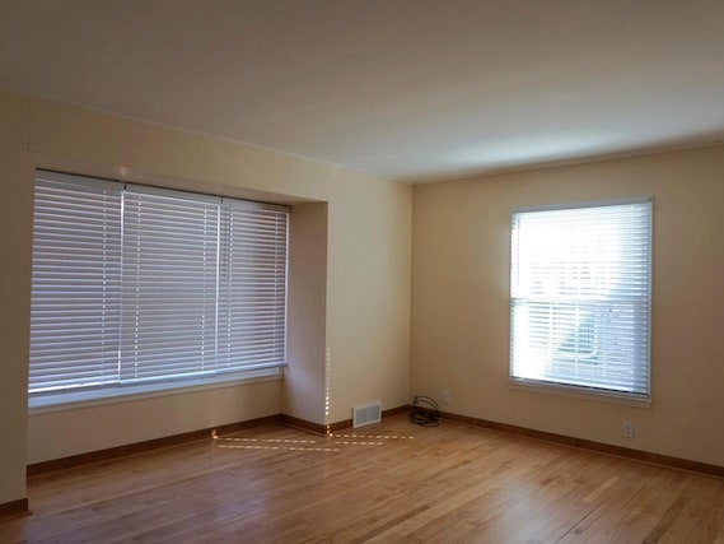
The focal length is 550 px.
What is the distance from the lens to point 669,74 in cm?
267

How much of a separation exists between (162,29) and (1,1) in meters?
0.57

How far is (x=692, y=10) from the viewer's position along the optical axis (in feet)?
6.67

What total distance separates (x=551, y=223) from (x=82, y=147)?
3638 millimetres

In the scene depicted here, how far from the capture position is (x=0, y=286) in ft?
10.3

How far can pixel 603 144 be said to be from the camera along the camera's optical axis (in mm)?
4031

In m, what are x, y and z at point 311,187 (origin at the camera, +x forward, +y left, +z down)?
(4.77, 0.44, -0.73)

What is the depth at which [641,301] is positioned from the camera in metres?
4.19

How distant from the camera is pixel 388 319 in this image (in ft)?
18.2

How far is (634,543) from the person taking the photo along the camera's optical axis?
2.87m

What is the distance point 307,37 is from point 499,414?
3.87 metres

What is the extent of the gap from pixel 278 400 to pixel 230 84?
3202mm

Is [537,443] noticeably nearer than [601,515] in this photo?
No

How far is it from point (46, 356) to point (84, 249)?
77 centimetres

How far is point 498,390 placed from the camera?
505 centimetres

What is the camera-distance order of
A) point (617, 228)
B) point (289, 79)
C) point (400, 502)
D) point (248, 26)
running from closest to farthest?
point (248, 26) → point (289, 79) → point (400, 502) → point (617, 228)

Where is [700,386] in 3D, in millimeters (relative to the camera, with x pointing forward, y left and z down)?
(3911, -2465, 834)

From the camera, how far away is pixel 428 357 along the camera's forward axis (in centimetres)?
565

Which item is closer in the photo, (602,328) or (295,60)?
(295,60)

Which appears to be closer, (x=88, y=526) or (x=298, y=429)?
(x=88, y=526)

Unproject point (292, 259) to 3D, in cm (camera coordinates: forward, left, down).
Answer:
(523, 67, -12)

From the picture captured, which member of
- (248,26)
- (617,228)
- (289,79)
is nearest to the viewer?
(248,26)

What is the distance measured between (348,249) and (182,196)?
1.53m
